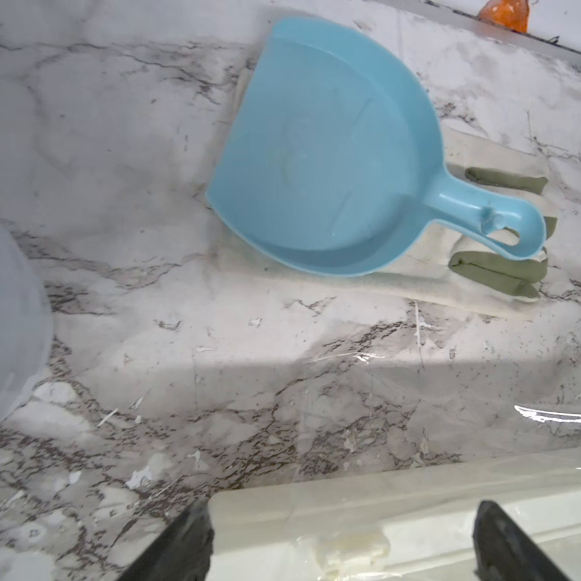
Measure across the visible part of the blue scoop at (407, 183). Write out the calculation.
True size ≈ 20.6 cm
Edge pixels: (237, 114), (545, 240)
Apparent size = √((545 - 237)² + (240 - 114)²) = 333 px
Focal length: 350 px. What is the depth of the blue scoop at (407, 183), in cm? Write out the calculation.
Distance from the camera = focal length · true size / apparent size = 350 · 20.6 / 333 = 21.7 cm
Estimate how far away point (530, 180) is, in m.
0.293
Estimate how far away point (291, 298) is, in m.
0.222
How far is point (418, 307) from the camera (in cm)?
25.3
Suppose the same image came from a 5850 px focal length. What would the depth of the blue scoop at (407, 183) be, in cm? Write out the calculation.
Distance from the camera = focal length · true size / apparent size = 5850 · 20.6 / 333 = 361.9 cm
